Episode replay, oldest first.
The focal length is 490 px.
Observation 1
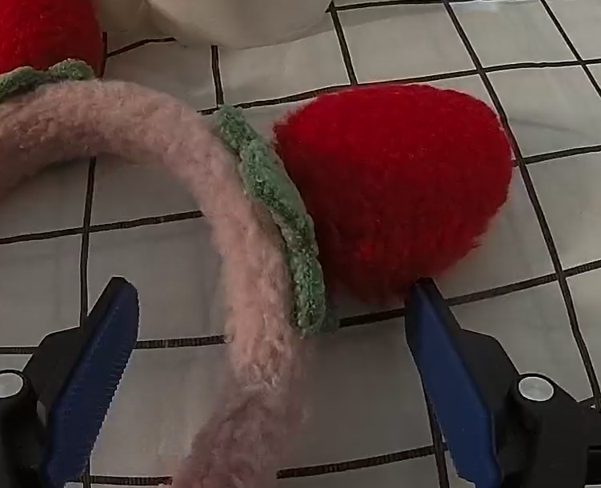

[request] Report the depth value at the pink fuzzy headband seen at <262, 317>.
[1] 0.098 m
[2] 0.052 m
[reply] [1]
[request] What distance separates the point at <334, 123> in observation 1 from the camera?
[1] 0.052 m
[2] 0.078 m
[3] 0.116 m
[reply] [3]
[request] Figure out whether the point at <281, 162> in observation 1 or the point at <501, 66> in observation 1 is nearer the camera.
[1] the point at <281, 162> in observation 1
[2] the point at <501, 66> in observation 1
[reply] [1]
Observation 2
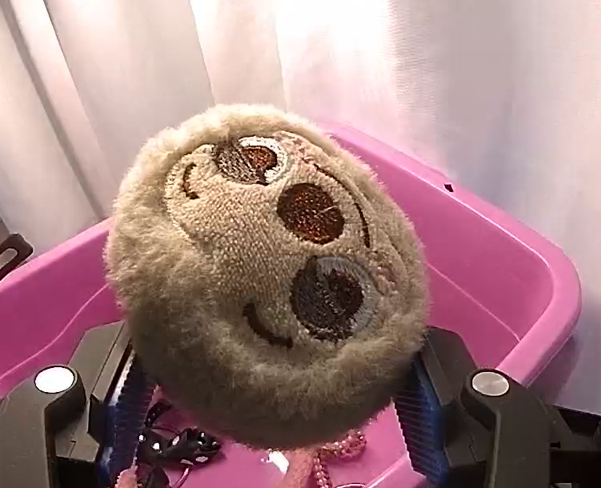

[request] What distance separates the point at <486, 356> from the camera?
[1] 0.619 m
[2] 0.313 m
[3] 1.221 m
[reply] [2]
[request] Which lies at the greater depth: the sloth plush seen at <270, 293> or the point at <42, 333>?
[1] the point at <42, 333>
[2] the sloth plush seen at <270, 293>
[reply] [1]
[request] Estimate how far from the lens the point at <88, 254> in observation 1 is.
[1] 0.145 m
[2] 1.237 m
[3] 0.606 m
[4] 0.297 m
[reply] [1]
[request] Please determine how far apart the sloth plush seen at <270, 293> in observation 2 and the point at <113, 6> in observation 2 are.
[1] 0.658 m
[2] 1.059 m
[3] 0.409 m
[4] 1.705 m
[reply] [3]
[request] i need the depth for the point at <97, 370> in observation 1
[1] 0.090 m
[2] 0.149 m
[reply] [1]
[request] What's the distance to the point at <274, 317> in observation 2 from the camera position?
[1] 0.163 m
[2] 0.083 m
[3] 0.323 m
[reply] [2]
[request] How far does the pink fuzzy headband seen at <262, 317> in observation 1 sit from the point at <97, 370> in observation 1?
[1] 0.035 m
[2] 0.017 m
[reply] [1]
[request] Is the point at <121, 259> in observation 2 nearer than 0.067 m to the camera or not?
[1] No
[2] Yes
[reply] [1]
